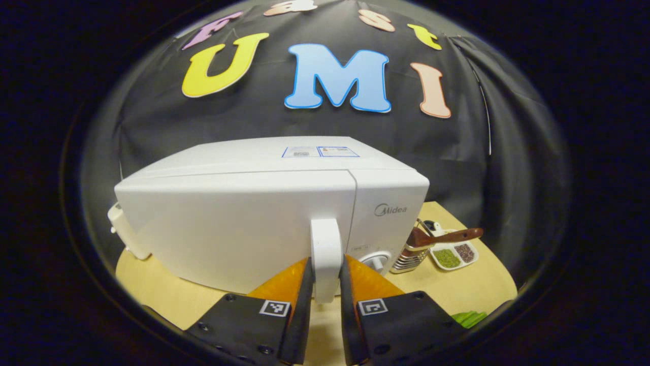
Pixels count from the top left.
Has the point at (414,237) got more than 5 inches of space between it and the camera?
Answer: Yep
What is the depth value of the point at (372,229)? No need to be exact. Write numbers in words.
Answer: Six inches
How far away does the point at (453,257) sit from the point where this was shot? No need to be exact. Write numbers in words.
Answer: Eleven inches
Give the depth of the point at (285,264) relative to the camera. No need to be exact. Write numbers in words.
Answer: Six inches
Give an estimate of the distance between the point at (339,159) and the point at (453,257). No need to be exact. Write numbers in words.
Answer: Sixteen inches
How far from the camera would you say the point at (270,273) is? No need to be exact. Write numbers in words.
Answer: Six inches
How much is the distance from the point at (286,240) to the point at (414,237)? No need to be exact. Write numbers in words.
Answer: Nine inches
